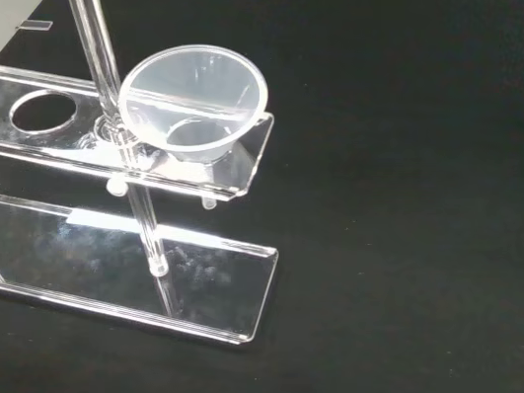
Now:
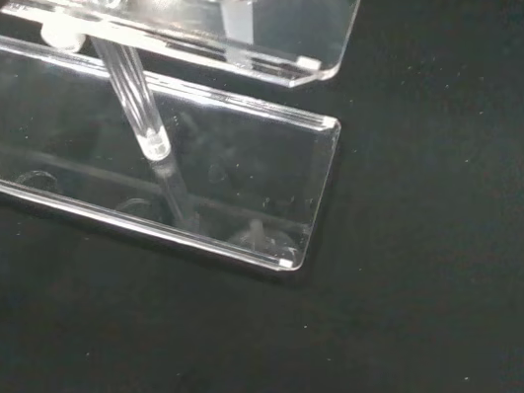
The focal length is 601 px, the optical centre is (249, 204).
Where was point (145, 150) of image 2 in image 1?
[151, 269]
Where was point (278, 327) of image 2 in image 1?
[238, 379]
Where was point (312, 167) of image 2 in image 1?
[260, 278]
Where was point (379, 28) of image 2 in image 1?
[303, 196]
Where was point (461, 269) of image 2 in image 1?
[357, 338]
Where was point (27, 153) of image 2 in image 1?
[73, 276]
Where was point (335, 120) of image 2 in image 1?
[275, 250]
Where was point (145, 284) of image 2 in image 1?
[149, 355]
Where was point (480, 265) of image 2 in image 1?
[369, 336]
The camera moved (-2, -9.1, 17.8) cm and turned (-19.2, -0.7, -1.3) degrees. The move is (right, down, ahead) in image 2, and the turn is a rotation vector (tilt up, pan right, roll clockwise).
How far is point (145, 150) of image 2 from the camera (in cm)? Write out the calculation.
Match in image 1: (151, 269)
Lens distortion: small
Without the rotation = (151, 269) rotated by (19.2, 0.7, 1.3) degrees = (157, 63)
Shift in y = 63 - 150 = -87 px
Pixels from centre = 63 - 204 = -141 px
Depth = (focal length · move down - pixels from centre · move ahead) / shift = (601 · (-9.1) - (-141) · 17.8) / (-87) = (-5469.1 - (-2509.8)) / (-87) = -2959.3 / (-87) = 34.0 cm
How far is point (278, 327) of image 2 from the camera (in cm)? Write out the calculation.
Match in image 1: (238, 379)
Lens distortion: small
Without the rotation = (238, 379) rotated by (19.2, 0.7, 1.3) degrees = (244, 173)
Shift in y = 173 - 327 = -154 px
Pixels from centre = 173 - 204 = -31 px
Depth = (focal length · move down - pixels from centre · move ahead) / shift = (601 · (-9.1) - (-31) · 17.8) / (-154) = (-5469.1 - (-551.8)) / (-154) = -4917.3 / (-154) = 31.9 cm
